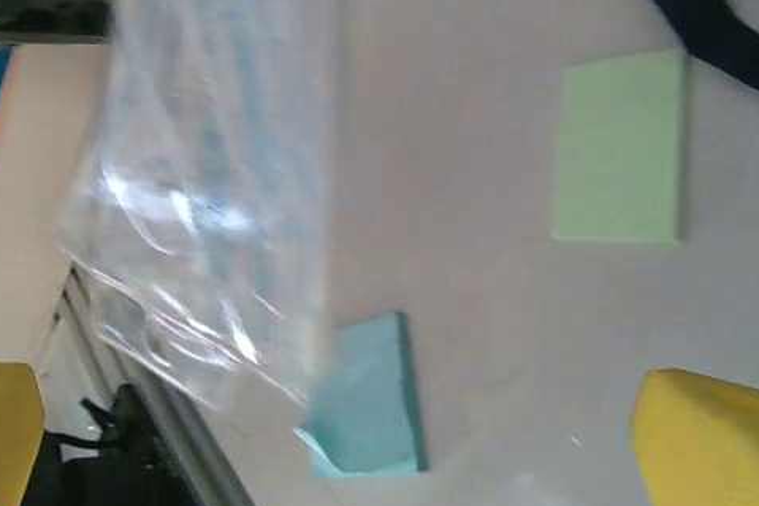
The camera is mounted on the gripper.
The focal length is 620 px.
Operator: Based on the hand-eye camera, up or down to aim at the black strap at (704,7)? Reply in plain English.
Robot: The gripper, to aim squarely at the black strap at (704,7), must move in the image up.
